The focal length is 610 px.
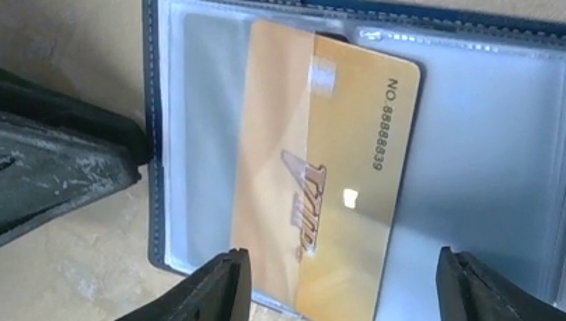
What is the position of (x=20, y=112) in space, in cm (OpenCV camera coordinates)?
(-8.4, -1.6, 20.7)

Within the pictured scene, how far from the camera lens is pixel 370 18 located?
0.167 m

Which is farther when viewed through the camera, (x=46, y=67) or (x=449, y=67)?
(x=46, y=67)

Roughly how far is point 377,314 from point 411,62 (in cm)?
8.1

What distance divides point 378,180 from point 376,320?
0.047 m

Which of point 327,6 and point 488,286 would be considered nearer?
point 488,286

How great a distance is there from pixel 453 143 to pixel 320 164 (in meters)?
0.043

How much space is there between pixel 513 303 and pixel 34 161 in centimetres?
15.3

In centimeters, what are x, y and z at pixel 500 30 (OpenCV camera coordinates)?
(5.6, -3.4, 15.0)

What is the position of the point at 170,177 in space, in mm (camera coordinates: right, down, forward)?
(-39, 6, 219)

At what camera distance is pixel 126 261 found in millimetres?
243

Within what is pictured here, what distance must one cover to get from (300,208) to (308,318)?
0.131 ft

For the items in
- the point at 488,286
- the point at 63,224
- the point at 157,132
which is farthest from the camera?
the point at 63,224

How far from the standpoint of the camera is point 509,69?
0.487 ft

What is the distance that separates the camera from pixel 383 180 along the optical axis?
0.580 feet

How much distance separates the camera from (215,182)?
8.26 inches

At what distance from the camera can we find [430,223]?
17.3 cm

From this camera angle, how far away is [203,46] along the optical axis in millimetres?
197

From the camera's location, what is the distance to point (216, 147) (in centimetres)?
20.6

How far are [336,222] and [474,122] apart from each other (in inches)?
2.15

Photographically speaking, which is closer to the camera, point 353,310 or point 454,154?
point 454,154

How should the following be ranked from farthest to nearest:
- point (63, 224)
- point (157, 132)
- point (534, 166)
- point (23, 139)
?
point (63, 224), point (157, 132), point (23, 139), point (534, 166)

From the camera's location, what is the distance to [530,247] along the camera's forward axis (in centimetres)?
15.8
